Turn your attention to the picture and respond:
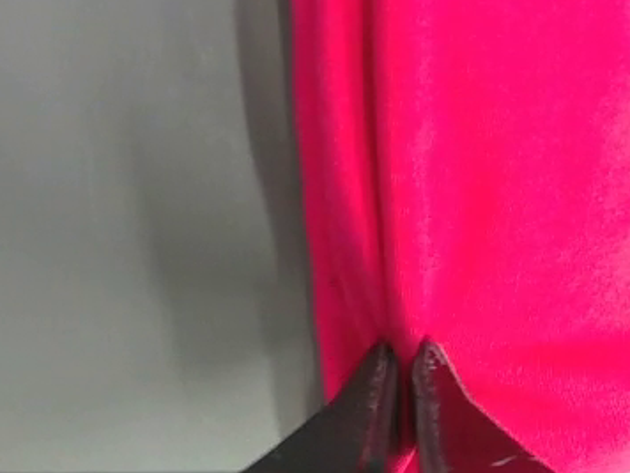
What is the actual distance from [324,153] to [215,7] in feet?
0.104

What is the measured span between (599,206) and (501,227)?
0.027m

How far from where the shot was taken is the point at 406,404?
0.133 meters

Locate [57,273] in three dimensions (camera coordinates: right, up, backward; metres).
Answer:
(-0.045, -0.007, -0.129)

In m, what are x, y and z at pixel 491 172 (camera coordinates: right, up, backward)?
(0.038, 0.014, -0.147)

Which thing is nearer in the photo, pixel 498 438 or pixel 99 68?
pixel 498 438

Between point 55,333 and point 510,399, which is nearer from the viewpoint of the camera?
point 55,333

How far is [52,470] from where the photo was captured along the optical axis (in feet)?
0.463

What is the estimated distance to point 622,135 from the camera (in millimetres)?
156

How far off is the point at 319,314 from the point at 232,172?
0.035m

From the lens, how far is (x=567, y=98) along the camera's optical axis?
149 millimetres

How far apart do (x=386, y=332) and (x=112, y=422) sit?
58 mm

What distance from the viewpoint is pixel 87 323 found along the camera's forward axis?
0.439ft

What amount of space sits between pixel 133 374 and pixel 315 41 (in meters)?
0.074

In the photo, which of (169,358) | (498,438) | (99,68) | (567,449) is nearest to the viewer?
(498,438)

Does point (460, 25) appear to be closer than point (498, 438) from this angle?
No

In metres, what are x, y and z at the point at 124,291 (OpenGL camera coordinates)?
(-0.035, -0.010, -0.135)

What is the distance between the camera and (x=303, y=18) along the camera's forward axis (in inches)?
5.02

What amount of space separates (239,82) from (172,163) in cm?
1.9

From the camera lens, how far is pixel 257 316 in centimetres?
14.8

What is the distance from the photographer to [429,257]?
144 millimetres

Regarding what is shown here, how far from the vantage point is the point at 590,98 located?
151mm

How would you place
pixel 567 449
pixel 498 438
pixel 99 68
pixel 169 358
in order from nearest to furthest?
1. pixel 498 438
2. pixel 99 68
3. pixel 169 358
4. pixel 567 449
